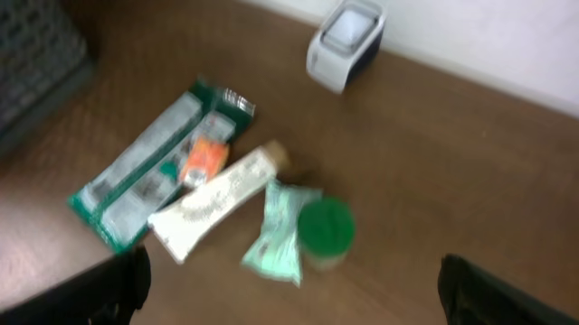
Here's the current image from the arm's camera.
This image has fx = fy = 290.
The breadth of the jar is about 6 centimetres.
Checking the scanner against the jar, the one with less depth is the jar.
